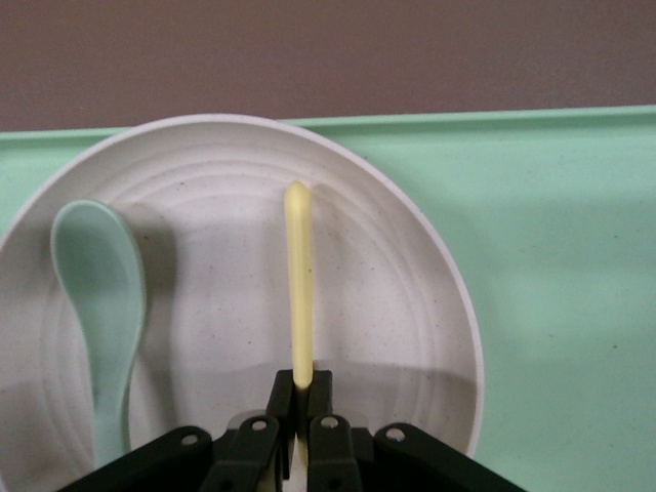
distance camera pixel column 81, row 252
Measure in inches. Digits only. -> 6.3
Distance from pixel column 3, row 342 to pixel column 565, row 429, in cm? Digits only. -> 23.9
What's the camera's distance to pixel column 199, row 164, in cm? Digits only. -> 16.3
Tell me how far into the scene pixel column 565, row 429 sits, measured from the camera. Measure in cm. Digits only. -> 16.6
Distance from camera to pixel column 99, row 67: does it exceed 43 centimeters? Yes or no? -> No.
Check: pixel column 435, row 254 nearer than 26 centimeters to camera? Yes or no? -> Yes.
